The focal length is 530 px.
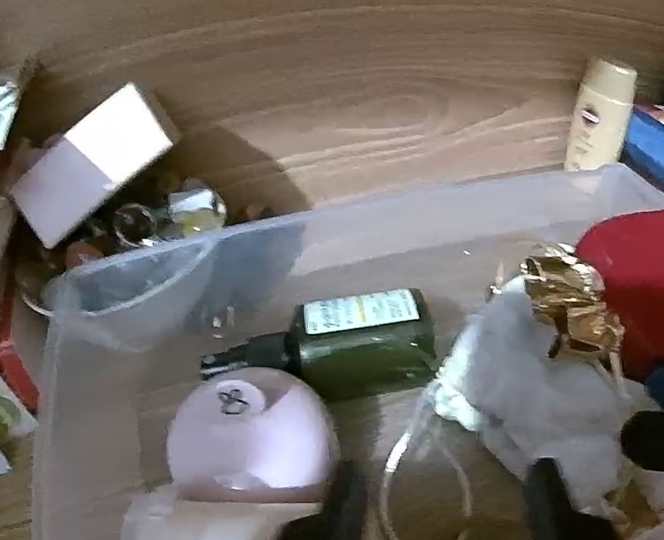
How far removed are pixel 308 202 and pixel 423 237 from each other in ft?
0.42

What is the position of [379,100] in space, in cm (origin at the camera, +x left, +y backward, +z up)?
(-2.5, -31.2, 10.5)

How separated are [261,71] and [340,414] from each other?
18.8 centimetres

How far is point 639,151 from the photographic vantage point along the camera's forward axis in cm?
32.0

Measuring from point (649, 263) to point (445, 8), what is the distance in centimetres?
19.9

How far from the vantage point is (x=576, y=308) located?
16.1 centimetres

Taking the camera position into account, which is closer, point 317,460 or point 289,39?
point 317,460

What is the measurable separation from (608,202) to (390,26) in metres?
0.16

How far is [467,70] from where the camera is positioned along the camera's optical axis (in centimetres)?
31.7

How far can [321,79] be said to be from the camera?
0.959ft

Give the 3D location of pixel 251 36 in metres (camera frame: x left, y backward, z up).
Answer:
(0.048, -0.264, 0.126)

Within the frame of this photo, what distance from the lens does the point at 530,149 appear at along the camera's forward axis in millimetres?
368

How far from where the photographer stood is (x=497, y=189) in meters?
0.21

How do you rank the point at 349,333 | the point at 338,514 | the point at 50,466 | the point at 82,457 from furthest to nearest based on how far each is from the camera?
the point at 349,333
the point at 82,457
the point at 50,466
the point at 338,514

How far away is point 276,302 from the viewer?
8.97 inches

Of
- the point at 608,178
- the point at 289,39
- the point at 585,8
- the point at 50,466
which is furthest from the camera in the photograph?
the point at 585,8

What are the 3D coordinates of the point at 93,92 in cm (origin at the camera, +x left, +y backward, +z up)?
(13.0, -24.9, 9.6)

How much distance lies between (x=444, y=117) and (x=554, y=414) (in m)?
0.23

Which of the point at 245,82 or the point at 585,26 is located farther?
the point at 585,26

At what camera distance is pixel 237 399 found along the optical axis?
0.16 metres

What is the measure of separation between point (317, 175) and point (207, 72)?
0.10m

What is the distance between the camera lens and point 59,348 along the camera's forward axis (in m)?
0.16

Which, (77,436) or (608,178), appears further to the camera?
(608,178)
